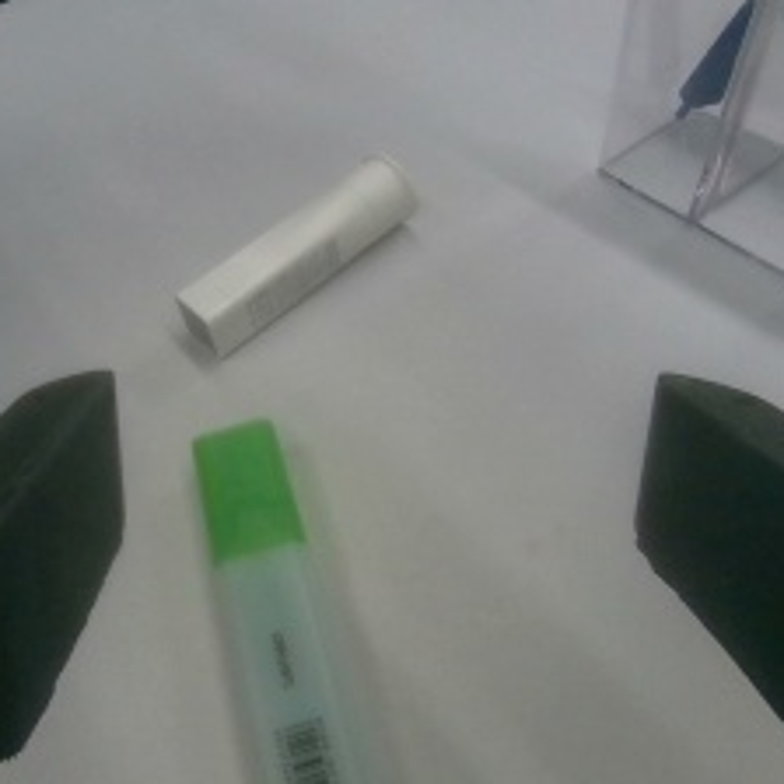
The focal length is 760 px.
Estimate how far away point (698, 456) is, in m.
0.09
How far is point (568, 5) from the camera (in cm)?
36.5
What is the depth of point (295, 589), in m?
0.18
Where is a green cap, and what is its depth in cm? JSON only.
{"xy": [253, 516], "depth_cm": 19.3}
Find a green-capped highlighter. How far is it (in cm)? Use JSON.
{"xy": [309, 740], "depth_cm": 15.8}
